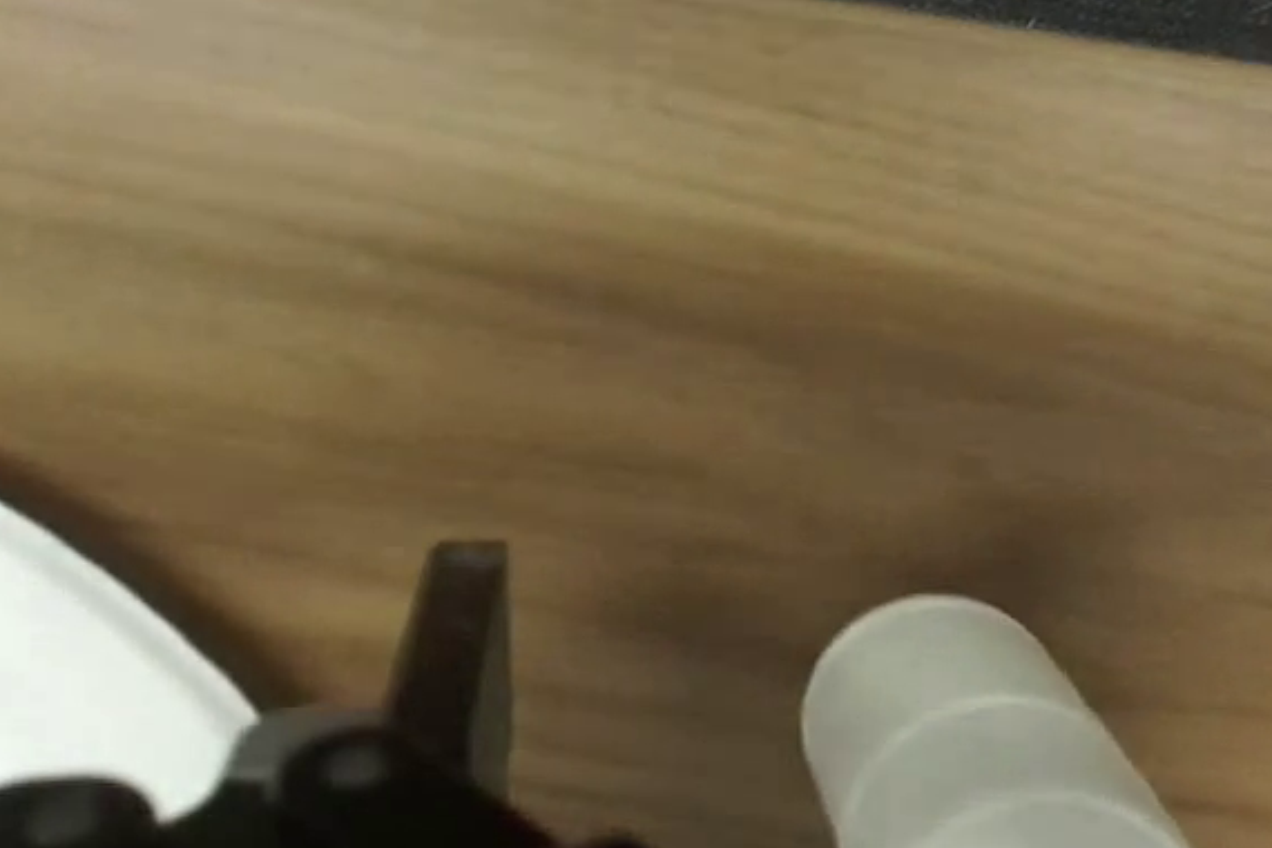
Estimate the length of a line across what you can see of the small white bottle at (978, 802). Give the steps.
True size ≈ 3.0 cm
Edges: (836, 846), (1128, 757)
Apparent size = √((1128 − 836)² + (846 − 757)²) = 305 px
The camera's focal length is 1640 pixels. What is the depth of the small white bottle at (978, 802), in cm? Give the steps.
Depth = focal length × true size ÷ apparent size = 1640 × 3.0 ÷ 305 = 16.1 cm
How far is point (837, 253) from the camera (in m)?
0.195
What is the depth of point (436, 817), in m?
0.109
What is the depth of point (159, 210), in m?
0.192
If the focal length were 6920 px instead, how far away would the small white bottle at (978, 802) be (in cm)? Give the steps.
Depth = focal length × true size ÷ apparent size = 6920 × 3.0 ÷ 305 = 68.1 cm
